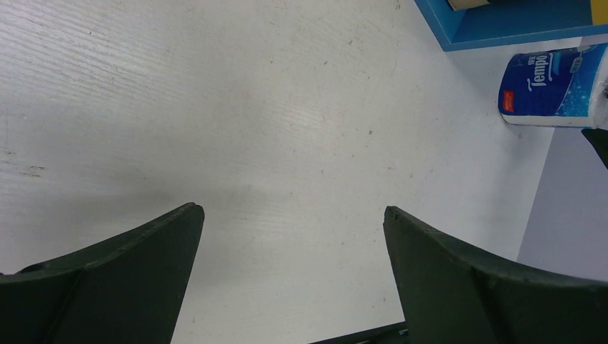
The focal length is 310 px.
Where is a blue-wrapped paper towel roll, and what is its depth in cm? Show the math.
Position in the image: (553, 93)
Edges: (553, 51), (553, 126)
Apparent size = 126 - 51 = 75 px
True size ≈ 10.4 cm
Depth = focal length * true size / apparent size = 310 * 10.4 / 75 = 43.0 cm
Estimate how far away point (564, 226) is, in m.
0.637
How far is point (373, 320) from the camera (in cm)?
37.6
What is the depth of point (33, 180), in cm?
15.9
